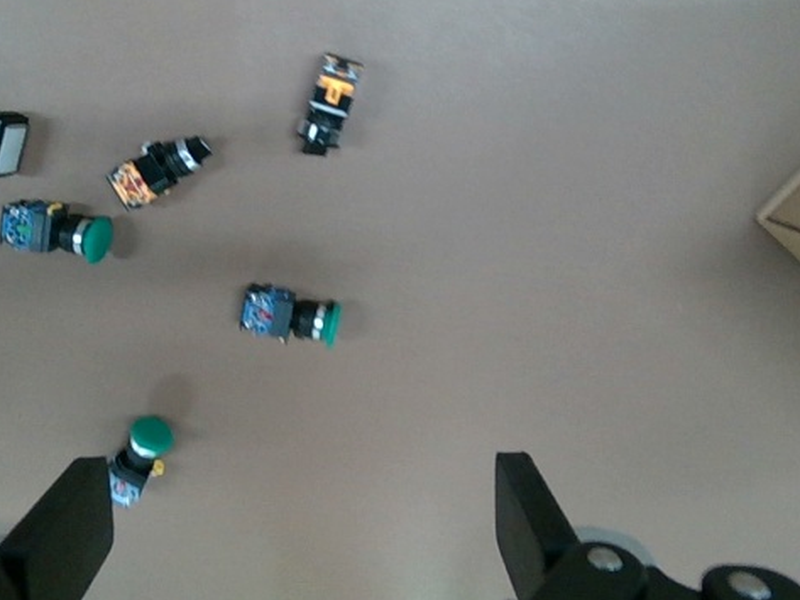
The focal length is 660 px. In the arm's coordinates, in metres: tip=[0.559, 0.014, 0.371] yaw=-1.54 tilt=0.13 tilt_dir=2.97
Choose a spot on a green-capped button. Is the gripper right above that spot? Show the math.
Green-capped button: pixel (144, 448)
Where the gripper would land: (340, 191)
Gap right in the picture ≈ -0.168 m
Gap up in the picture ≈ -0.214 m
Picture right, in the arm's axes = (cos(yaw), sin(yaw)) = (cos(-1.54), sin(-1.54)) = (0.031, -1.000)
Picture up, in the arm's axes = (-sin(yaw), cos(yaw)) = (1.000, 0.031)
Move = gap right × picture right + gap up × picture up = -0.168 × (0.031, -1.000) + (-0.214) × (1.000, 0.031) = (-0.219, 0.161) m
New position = tip + move = (0.559, 0.014) + (-0.219, 0.161) = (0.340, 0.175) m
Distance to move = √((-0.219)² + 0.161²) = 0.272 m
Lined up (within 0.02 m)? 0.272 ≥ 0.02, so no
